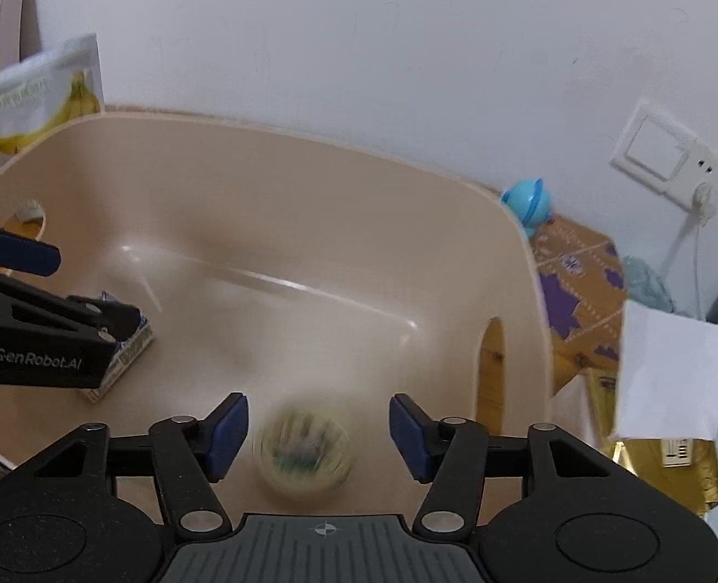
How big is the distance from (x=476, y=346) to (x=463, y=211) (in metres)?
0.08

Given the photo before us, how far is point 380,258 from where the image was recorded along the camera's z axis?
0.27 meters

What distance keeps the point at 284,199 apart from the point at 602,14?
36.3cm

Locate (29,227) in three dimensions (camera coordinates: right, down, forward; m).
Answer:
(-0.312, -0.066, 0.294)

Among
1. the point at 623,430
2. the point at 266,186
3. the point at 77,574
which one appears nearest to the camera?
the point at 77,574

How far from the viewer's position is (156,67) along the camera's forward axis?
1.368 ft

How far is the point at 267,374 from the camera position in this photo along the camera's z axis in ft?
0.82

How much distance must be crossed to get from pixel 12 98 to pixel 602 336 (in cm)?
56.7

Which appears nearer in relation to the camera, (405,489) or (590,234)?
(405,489)

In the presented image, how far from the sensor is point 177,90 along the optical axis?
0.44 metres

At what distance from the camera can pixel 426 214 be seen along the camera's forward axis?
0.776 feet

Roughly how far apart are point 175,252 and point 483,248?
8.76 inches

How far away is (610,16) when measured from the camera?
276 millimetres

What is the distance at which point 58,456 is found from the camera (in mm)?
64

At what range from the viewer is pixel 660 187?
0.38 metres

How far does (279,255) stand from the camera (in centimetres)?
28.2

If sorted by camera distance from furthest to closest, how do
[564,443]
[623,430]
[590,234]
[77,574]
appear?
[590,234] → [623,430] → [564,443] → [77,574]

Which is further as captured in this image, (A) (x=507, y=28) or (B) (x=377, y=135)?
(B) (x=377, y=135)

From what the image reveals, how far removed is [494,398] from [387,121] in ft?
1.13

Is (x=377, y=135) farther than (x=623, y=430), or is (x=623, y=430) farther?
(x=377, y=135)

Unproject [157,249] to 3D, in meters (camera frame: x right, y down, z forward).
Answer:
(-0.157, -0.034, 0.291)

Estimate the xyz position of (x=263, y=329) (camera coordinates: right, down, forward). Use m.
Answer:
(-0.064, 0.025, 0.268)

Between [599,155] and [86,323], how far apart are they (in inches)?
19.24
